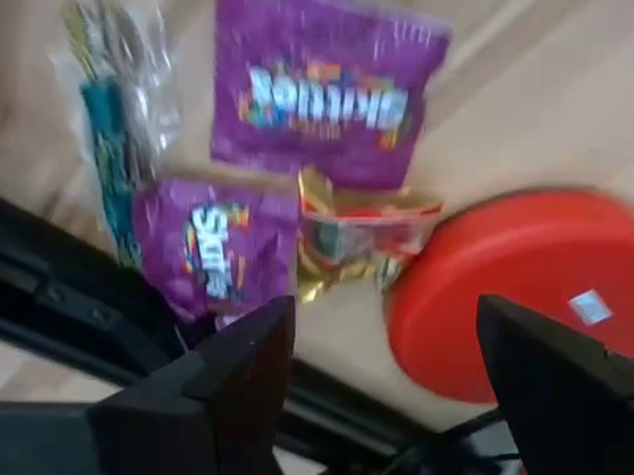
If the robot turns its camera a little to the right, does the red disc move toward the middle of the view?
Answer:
yes
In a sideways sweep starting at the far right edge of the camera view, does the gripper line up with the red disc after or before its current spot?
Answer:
before
